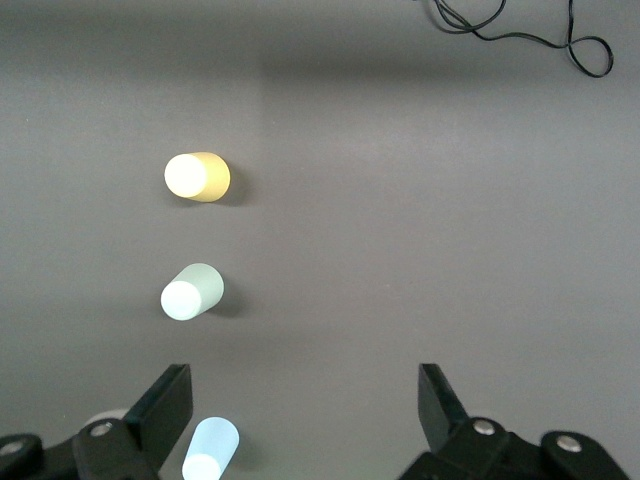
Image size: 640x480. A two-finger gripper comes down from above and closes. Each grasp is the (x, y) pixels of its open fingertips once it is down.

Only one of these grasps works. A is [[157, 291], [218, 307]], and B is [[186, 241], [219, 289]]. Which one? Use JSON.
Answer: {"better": "A", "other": "slips"}

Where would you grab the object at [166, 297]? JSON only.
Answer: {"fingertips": [[172, 273], [209, 316]]}

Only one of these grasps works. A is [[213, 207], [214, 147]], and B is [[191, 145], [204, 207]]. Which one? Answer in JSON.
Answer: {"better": "B", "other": "slips"}

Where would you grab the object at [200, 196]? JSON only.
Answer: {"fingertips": [[196, 206], [198, 146]]}

